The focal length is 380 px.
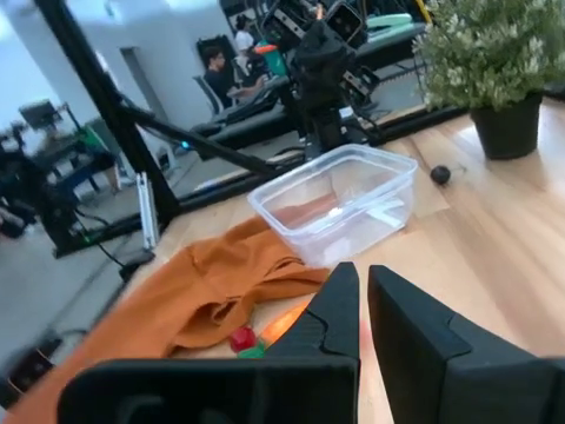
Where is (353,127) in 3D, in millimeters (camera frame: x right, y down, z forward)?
(134, -157, 707)

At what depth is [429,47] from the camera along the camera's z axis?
0.452 m

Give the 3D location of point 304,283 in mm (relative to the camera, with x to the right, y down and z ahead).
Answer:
(23, 73, 393)

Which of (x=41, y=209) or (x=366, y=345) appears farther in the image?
(x=41, y=209)

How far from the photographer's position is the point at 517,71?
37.9 centimetres

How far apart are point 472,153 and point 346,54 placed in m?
0.228

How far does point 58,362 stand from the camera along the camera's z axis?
437 mm

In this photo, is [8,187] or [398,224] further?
[8,187]

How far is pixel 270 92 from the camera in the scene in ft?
3.645

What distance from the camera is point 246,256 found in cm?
49.1

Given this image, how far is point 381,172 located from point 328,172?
7.9 cm

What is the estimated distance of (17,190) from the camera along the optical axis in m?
0.730

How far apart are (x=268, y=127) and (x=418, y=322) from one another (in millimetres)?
1023

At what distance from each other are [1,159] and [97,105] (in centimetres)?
19.9

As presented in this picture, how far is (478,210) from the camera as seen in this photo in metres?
0.404

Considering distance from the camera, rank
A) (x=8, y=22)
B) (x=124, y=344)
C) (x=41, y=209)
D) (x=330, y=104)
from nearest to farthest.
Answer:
(x=124, y=344)
(x=330, y=104)
(x=41, y=209)
(x=8, y=22)

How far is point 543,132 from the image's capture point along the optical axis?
1.662 ft

